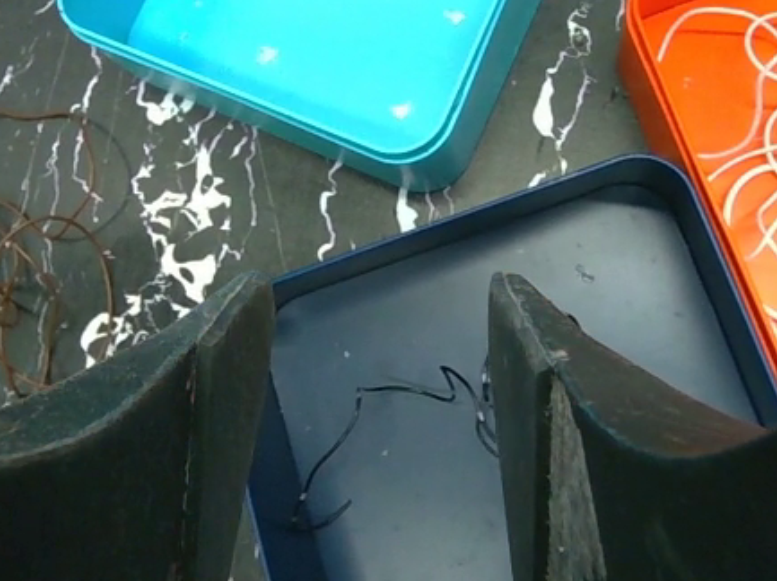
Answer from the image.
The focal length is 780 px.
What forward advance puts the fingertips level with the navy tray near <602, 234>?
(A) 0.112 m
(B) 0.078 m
A
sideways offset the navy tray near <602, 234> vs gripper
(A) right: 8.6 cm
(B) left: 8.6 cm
A
